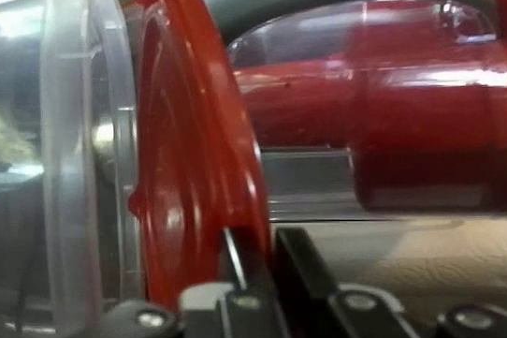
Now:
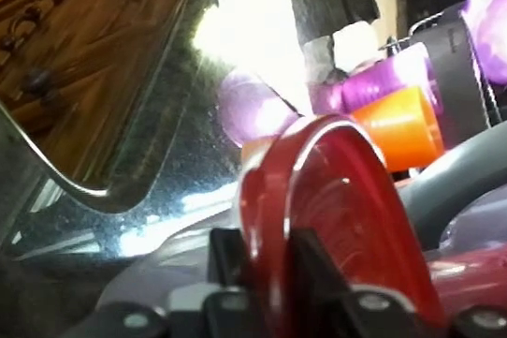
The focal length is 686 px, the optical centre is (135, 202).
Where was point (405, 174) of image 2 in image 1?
out of view
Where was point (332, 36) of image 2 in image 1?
out of view
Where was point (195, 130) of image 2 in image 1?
out of view
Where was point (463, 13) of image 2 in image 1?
out of view
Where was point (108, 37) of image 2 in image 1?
out of view
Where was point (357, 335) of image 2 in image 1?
on the gripper
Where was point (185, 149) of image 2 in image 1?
out of view
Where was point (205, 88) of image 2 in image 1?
out of view
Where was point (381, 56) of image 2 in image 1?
out of view
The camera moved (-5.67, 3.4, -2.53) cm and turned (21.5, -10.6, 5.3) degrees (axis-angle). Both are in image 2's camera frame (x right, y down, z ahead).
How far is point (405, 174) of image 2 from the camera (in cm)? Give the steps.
Same point in image 1: out of view, so can't triangulate
Estimated depth ≈ 62.8 cm
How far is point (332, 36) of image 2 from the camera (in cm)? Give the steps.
Same point in image 1: out of view, so can't triangulate
Estimated depth ≈ 74.9 cm
